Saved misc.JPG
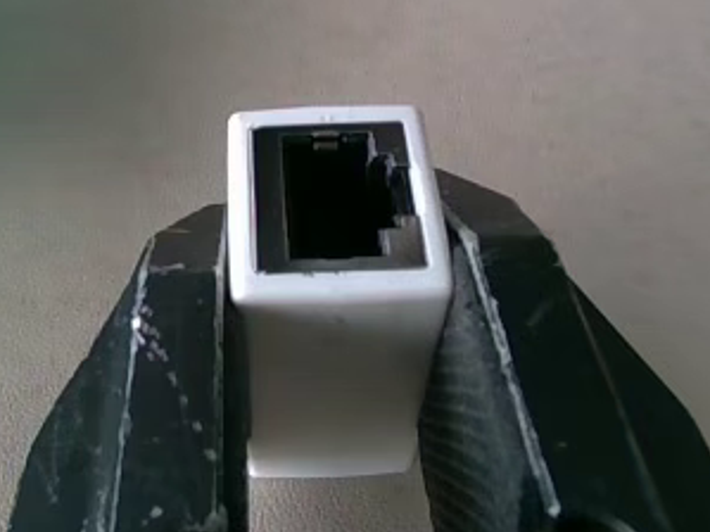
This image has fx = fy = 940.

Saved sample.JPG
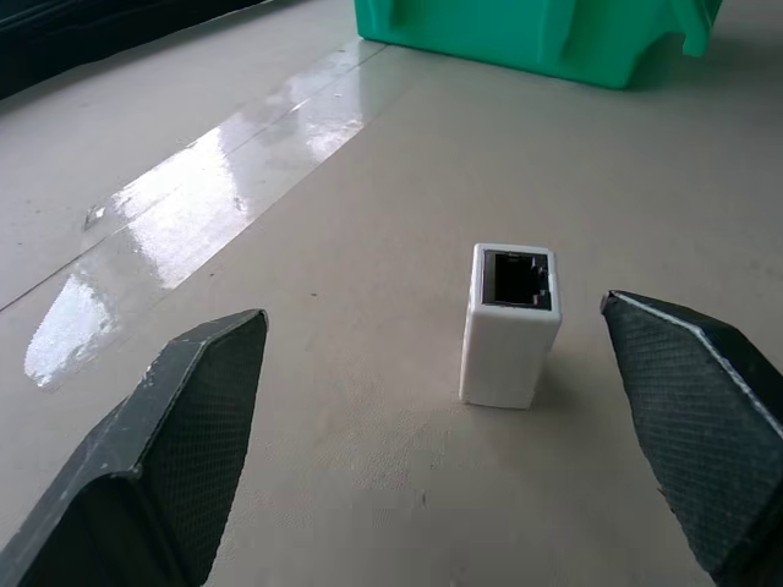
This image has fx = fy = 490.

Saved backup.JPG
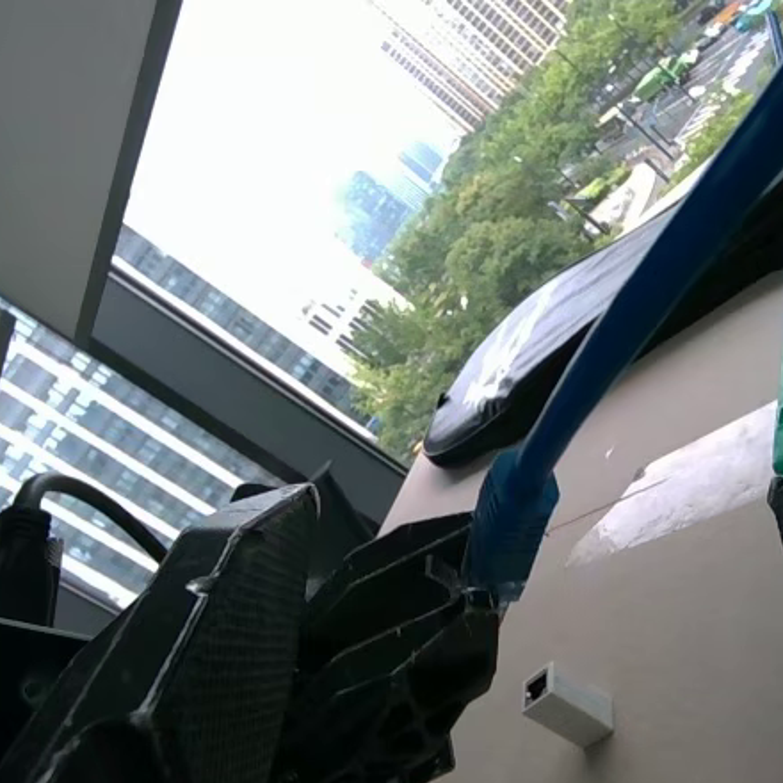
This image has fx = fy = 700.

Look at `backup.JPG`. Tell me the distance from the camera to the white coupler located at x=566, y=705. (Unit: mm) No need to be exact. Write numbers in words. Three hundred seven millimetres.
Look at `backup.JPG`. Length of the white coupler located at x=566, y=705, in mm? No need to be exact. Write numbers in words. Forty-three millimetres.
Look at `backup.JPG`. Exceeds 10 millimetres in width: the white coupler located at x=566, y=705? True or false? True.
